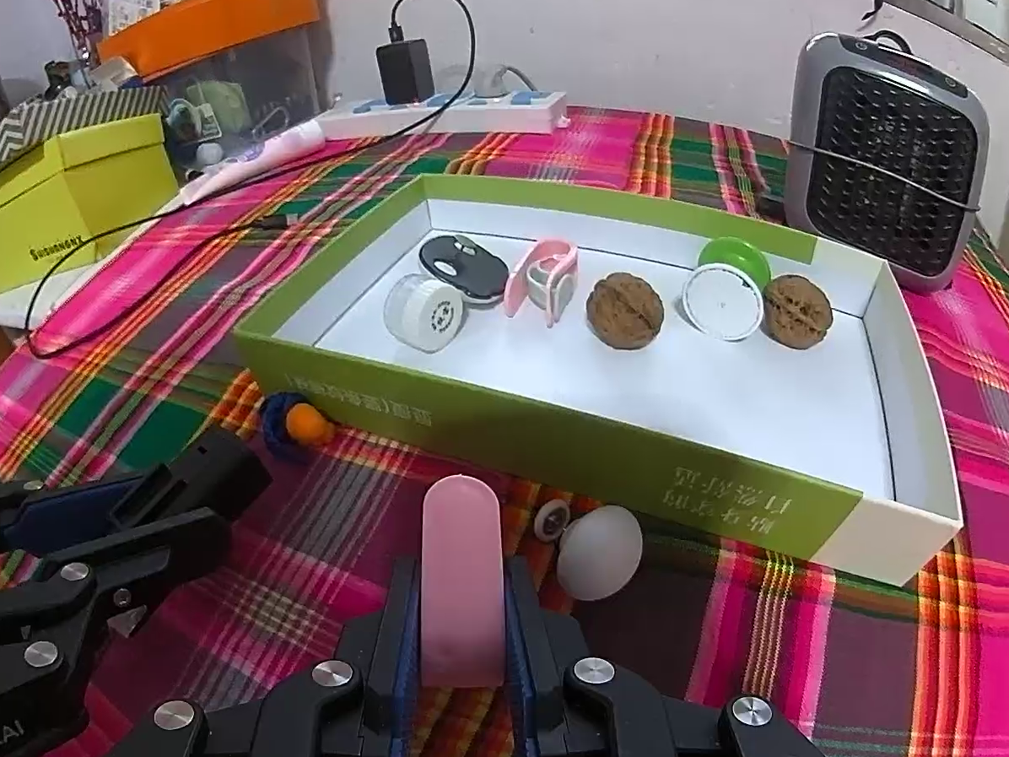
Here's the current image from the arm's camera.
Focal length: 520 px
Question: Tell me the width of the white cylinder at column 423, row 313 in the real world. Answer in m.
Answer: 0.031 m.

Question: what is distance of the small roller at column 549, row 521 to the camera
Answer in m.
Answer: 0.142 m.

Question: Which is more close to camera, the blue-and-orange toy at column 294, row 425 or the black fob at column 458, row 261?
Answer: The blue-and-orange toy.

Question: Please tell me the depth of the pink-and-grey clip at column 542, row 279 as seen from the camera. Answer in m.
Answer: 0.210 m.

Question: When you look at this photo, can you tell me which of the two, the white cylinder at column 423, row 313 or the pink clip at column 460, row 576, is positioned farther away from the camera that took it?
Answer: The white cylinder.

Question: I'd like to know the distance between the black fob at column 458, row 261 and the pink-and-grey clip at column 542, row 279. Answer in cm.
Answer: 3.7 cm.

